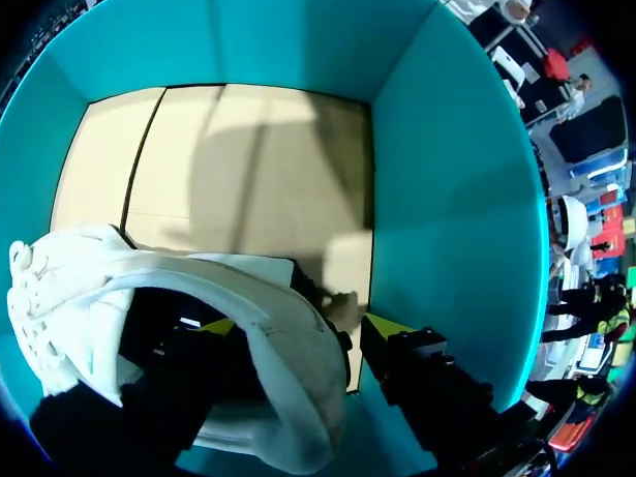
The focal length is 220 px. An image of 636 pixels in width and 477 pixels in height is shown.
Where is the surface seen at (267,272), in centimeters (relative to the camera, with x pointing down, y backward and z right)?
(2.2, -13.7, -3.3)

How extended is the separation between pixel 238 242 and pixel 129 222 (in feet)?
0.334

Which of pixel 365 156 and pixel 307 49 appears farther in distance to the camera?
pixel 365 156

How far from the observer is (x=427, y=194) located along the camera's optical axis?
110 millimetres

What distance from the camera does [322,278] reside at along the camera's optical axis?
162mm

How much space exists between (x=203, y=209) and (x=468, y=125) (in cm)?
17.6

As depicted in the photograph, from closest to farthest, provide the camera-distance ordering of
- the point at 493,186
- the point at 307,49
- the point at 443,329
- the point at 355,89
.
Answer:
the point at 493,186 < the point at 443,329 < the point at 307,49 < the point at 355,89

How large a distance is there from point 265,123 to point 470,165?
155 millimetres

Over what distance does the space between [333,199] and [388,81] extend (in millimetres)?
120

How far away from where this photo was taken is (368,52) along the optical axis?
0.398 feet

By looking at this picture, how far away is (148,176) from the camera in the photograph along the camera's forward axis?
137 mm

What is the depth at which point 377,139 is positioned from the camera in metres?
0.171

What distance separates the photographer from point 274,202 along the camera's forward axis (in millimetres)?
159

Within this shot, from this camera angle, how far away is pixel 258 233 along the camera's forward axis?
154 mm

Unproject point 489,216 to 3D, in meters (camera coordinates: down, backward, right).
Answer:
(-0.008, -0.068, 0.069)

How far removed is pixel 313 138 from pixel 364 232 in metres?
0.089

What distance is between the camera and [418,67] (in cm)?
10.6

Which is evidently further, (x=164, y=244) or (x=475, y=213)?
(x=164, y=244)

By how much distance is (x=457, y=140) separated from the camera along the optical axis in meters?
0.084

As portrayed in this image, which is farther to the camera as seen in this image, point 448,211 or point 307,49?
point 307,49

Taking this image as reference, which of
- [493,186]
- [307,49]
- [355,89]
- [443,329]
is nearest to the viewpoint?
[493,186]

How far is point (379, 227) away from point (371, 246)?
18mm

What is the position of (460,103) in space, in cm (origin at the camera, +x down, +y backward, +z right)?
(-6.7, -7.7, 7.3)
